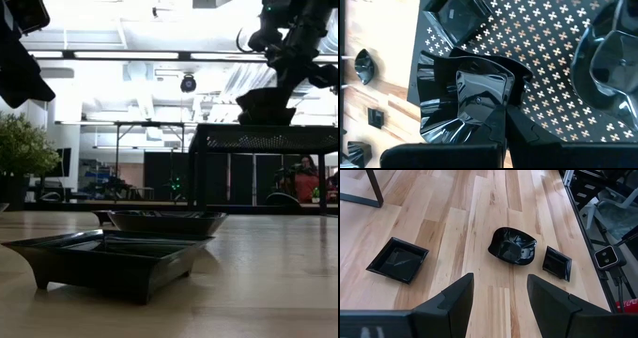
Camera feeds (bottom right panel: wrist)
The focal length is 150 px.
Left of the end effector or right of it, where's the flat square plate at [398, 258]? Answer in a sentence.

Measured against the claw, the flat square plate at [398, 258] lies left.

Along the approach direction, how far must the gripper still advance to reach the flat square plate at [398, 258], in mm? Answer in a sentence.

For the fingertips to be even with the flat square plate at [398, 258], the arm must advance 122 mm.

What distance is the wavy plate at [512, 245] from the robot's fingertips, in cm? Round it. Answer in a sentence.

The separation between the fingertips and the wavy plate at [512, 245] measures 18 cm.

